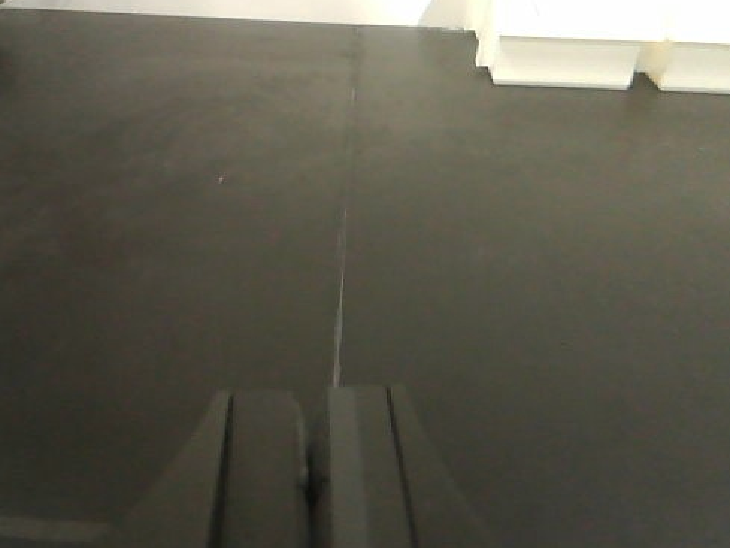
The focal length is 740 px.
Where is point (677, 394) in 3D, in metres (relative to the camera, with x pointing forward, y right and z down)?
(0.368, 0.147, 0.057)

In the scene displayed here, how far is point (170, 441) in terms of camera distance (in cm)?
31.8

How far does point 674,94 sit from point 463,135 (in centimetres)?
24.7

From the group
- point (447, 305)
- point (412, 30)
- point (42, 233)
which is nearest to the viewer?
point (447, 305)

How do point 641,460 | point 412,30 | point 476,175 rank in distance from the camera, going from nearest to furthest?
1. point 641,460
2. point 476,175
3. point 412,30

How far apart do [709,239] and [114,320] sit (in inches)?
14.83

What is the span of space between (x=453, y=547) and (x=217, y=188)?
0.463m

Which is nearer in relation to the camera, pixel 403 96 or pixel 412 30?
pixel 403 96

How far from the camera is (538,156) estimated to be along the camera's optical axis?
596 mm

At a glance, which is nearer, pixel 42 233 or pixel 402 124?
pixel 42 233

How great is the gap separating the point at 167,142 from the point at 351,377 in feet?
1.015

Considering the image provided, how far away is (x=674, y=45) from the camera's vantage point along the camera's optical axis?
0.697 metres

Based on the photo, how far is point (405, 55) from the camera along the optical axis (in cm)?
80.2

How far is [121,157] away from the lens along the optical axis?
0.552 meters

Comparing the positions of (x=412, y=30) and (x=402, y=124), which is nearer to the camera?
(x=402, y=124)

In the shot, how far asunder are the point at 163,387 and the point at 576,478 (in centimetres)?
18.7

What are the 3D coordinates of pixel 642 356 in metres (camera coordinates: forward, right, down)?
(0.391, 0.140, 0.041)

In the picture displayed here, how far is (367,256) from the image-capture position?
45.2cm

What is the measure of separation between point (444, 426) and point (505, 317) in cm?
9.4

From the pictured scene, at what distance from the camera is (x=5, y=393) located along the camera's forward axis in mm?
335

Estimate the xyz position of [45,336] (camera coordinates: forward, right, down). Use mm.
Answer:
(370, -164, 32)

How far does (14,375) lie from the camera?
0.345 metres

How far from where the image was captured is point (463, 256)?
18.08 inches
